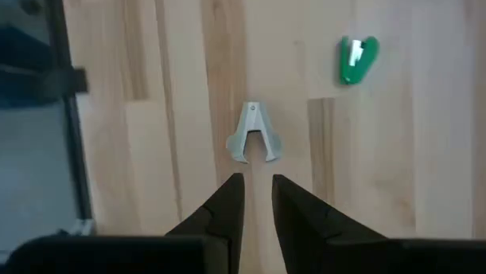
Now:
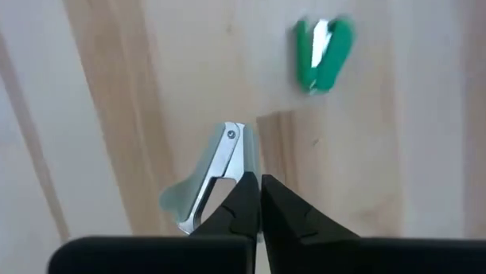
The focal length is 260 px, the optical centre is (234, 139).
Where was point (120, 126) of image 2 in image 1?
[220, 97]
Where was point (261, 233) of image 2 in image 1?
on the gripper
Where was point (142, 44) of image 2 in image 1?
[242, 48]
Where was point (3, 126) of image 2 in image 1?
[156, 90]
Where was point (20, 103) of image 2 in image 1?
[167, 78]
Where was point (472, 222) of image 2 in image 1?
[479, 203]
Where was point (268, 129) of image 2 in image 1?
[315, 109]
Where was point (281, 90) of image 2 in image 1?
[327, 83]
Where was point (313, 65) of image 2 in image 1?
[349, 68]
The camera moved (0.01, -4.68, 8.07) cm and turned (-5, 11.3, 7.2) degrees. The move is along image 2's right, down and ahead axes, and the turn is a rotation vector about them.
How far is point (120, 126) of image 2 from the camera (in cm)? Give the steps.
Match in image 1: (220, 97)
Lens distortion: small
With the camera's turn undone = (220, 97) rotated by (5, -11.3, -7.2) degrees = (160, 77)
Shift in y = 77 - 126 = -49 px
Pixels from centre = 77 - 139 = -62 px
Depth = (focal length * move down - pixels from centre * move ahead) / shift = (260 * (-4.68) - (-62) * 8.07) / (-49) = (-1216.8 - (-500.34)) / (-49) = -716.46 / (-49) = 14.6 cm
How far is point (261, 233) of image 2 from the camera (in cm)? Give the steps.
Match in image 1: it moves with the camera, so can't triangulate
Estimated depth ~ 8.9 cm
